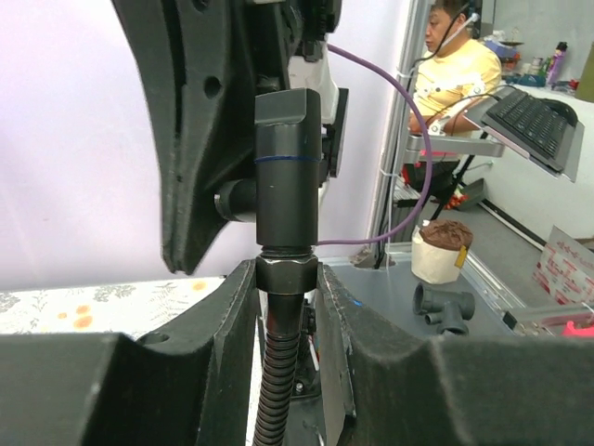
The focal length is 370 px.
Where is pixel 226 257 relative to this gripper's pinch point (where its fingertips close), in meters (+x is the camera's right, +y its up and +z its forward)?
(-0.153, -0.059, 0.749)

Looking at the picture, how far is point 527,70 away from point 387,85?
2.77 m

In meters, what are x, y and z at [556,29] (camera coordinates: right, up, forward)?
(1.888, 1.393, 2.548)

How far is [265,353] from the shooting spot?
0.14 m

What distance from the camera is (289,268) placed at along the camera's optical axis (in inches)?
5.19

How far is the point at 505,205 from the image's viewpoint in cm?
286.2

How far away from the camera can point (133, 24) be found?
15.5 cm

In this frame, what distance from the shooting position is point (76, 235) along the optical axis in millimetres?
792

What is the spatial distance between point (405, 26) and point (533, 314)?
0.63 m

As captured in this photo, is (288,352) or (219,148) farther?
(219,148)

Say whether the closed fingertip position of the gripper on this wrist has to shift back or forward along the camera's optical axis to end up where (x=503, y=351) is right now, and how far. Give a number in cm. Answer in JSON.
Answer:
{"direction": "back", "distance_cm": 11.6}

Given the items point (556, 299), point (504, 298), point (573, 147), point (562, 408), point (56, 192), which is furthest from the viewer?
point (556, 299)

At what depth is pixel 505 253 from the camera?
245.0 cm

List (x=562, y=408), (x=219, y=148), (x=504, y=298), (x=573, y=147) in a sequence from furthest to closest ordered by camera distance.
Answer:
1. (x=504, y=298)
2. (x=573, y=147)
3. (x=219, y=148)
4. (x=562, y=408)

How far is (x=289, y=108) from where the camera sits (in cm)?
12.9

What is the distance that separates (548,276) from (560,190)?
0.66 metres

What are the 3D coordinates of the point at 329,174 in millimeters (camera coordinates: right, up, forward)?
(56, 74, 519)

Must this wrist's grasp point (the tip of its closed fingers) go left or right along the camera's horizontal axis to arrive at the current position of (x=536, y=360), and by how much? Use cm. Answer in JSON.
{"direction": "right", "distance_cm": 2.4}

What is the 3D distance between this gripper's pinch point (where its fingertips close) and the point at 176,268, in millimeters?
49

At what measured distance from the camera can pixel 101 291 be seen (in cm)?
80.3

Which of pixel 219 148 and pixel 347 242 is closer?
pixel 219 148

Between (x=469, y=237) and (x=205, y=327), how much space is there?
2.810 feet

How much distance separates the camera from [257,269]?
136mm

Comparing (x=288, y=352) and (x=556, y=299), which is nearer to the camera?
(x=288, y=352)

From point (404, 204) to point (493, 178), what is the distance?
7.473ft

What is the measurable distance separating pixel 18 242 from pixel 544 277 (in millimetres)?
2484

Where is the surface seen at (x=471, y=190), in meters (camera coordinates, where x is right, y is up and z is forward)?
(1.523, 0.303, 3.024)
